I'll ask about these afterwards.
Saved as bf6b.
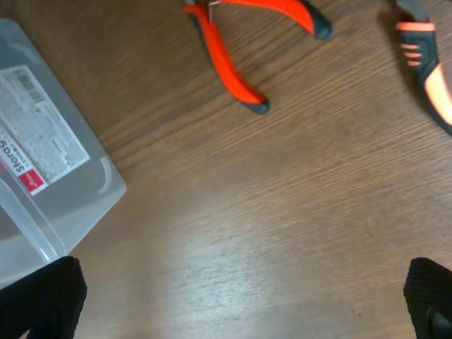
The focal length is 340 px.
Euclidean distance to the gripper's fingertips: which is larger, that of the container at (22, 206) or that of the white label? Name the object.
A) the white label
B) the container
A)
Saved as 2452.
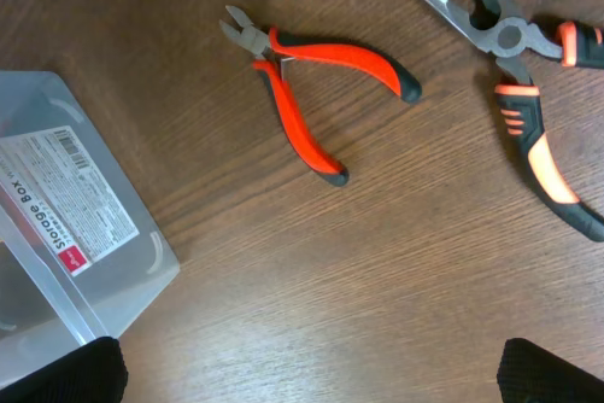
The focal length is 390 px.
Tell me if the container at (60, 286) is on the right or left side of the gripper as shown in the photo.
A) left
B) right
A)
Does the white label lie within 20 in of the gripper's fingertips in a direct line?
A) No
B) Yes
B)
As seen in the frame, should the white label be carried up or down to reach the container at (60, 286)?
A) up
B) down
B)
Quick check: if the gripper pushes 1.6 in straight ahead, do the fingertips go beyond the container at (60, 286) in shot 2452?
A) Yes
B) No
B)
